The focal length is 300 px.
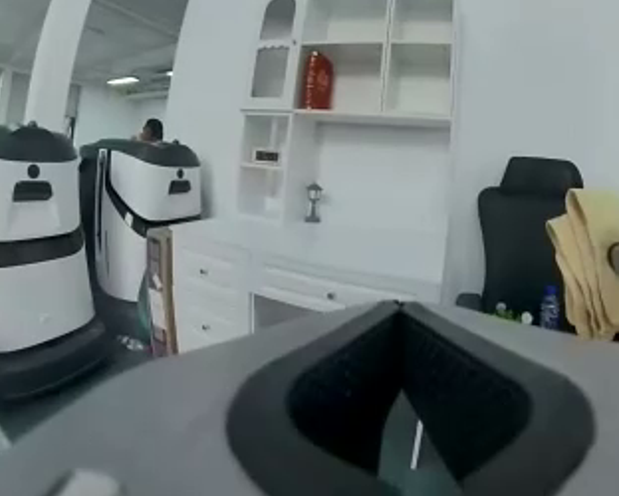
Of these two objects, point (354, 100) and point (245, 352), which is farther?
point (354, 100)

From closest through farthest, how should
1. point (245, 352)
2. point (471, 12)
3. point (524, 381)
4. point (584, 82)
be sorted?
point (524, 381) → point (245, 352) → point (584, 82) → point (471, 12)

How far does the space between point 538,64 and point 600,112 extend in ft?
1.20

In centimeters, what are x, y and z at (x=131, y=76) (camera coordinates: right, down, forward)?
(-281.7, -230.7, 392.0)

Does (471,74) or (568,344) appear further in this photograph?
(471,74)

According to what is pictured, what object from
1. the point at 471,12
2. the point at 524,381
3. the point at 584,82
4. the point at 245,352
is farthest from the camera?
the point at 471,12

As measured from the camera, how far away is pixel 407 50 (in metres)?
1.03

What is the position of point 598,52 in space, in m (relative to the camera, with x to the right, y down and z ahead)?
(1.256, -0.795, 0.720)

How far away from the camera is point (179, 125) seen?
2000 millimetres

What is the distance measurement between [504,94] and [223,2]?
1.94 m

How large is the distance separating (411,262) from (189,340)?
93.1cm

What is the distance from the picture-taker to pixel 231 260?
108.0 cm

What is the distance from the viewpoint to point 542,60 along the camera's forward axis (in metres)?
0.86

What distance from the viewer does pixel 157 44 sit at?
127.06 inches

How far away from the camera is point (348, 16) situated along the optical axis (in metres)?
1.22

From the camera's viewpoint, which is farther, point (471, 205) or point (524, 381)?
point (471, 205)

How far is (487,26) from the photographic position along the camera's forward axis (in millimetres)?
934

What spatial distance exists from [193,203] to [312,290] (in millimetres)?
1157

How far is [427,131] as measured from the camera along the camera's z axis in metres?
1.22

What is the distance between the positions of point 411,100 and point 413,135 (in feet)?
0.58

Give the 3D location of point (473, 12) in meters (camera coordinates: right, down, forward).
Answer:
(0.718, -1.065, 0.943)

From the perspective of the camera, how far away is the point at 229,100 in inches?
67.91

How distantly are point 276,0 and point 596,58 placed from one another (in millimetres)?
1581
